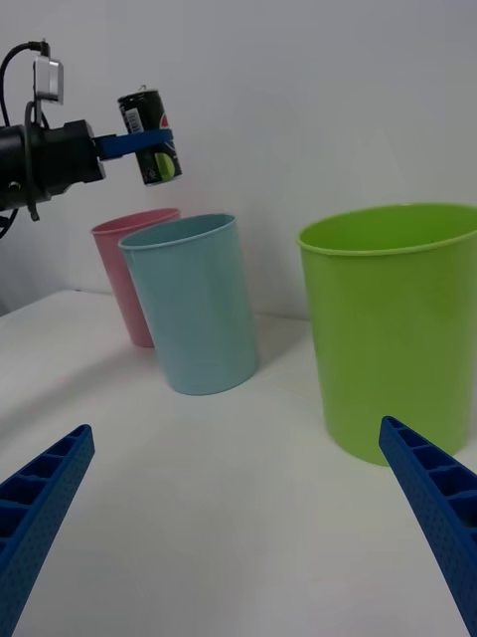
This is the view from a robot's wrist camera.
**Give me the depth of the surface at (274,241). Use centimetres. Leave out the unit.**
63.0

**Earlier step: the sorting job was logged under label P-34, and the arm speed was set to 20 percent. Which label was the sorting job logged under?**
The sorting job was logged under label P-34.

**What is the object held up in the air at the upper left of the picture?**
A mostly black drink can

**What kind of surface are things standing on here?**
A plain white flat surface

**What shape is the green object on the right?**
It is a round, open-topped container that narrows slightly toward the bottom.

